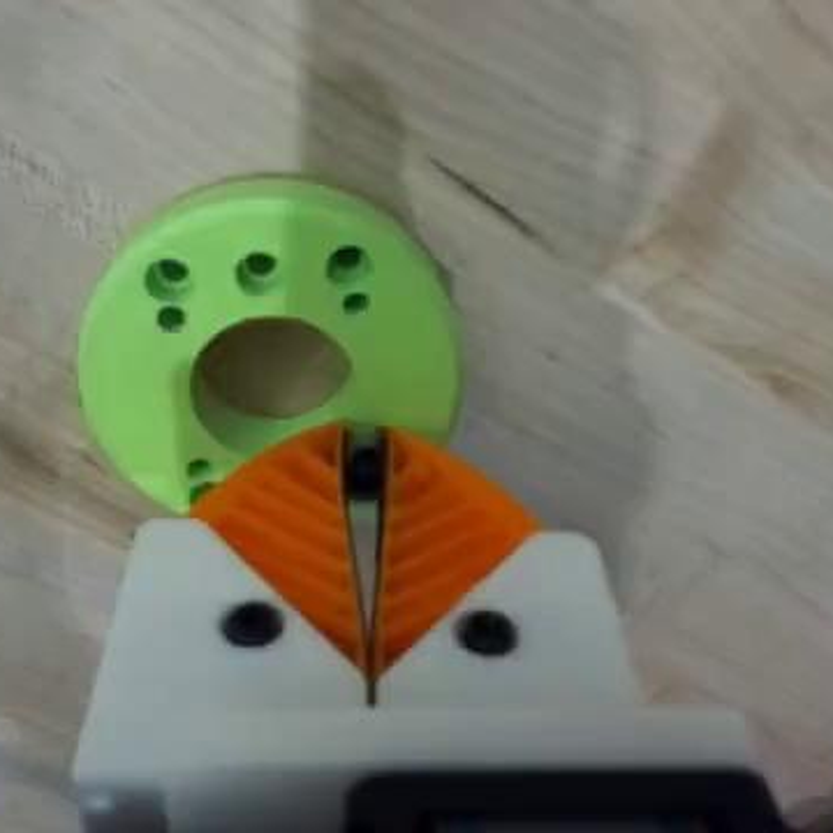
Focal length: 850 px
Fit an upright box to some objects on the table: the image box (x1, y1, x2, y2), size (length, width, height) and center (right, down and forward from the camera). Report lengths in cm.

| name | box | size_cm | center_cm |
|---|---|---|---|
| green plastic ring | [79, 178, 460, 511] | [8.5, 6.5, 2.6] | [-3.7, -2.0, 19.0] |

